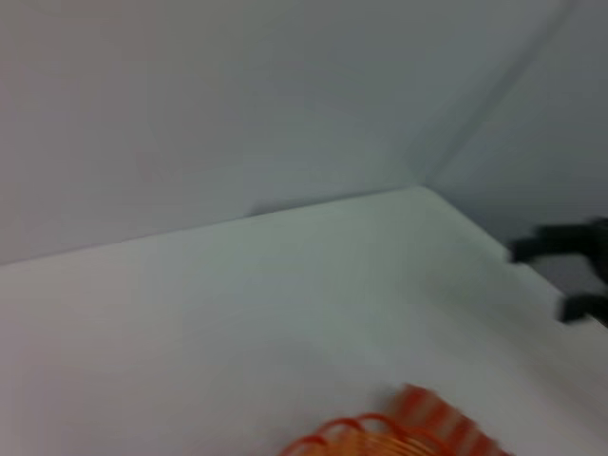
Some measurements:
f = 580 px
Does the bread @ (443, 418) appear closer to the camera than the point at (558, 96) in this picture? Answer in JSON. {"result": true}
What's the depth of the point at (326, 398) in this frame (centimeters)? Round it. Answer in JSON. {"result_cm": 40}
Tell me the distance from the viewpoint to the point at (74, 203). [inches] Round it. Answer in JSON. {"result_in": 14}
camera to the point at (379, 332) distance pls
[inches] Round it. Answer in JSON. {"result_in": 19}
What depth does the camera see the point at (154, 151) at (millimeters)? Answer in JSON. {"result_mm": 374}
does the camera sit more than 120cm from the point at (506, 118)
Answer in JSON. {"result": false}
